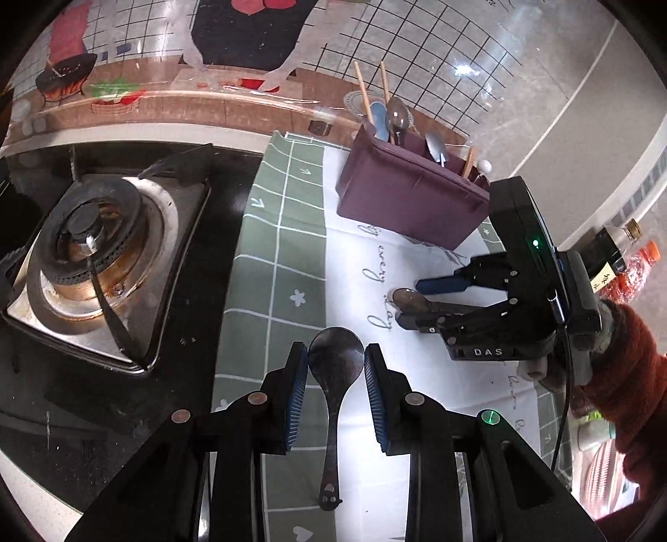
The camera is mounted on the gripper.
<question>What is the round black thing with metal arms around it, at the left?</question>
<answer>It is a gas stove burner.</answer>
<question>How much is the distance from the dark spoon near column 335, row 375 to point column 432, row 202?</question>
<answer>roughly 224 millimeters</answer>
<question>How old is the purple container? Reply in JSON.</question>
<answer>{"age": null, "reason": "can't tell from the photo"}</answer>
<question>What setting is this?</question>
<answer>It looks like a kitchen counter with a gas stove on it.</answer>
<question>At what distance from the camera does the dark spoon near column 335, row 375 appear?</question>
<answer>It's 122 millimeters away.</answer>
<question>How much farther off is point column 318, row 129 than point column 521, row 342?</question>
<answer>It's 210 millimeters deeper.</answer>
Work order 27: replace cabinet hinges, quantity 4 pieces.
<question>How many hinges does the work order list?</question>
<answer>The work order lists 4 pieces.</answer>
